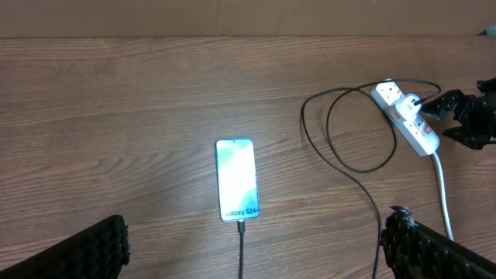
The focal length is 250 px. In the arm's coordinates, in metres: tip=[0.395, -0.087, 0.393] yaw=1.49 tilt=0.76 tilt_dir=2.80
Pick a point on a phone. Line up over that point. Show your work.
Phone: pixel (236, 173)
Going straight down, the gripper lands at: (195, 213)
Error right in the image ≈ 0.075 m
Error up in the image ≈ 0.076 m
Image right, in the arm's axes = (cos(yaw), sin(yaw)) = (cos(1.49), sin(1.49)) = (0.081, 0.997)
Image up, in the arm's axes = (-sin(yaw), cos(yaw)) = (-0.997, 0.081)
Move = error right * image right + error up * image up = 0.075 * (0.081, 0.997) + 0.076 * (-0.997, 0.081) = (-0.070, 0.081) m
Goal = tip + move = (0.395, -0.087) + (-0.070, 0.081) = (0.325, -0.006) m
Distance to move = sqrt((-0.070)^2 + 0.081^2) = 0.107 m
Already lined up (within 0.02 m)? 0.107 >= 0.02, so no
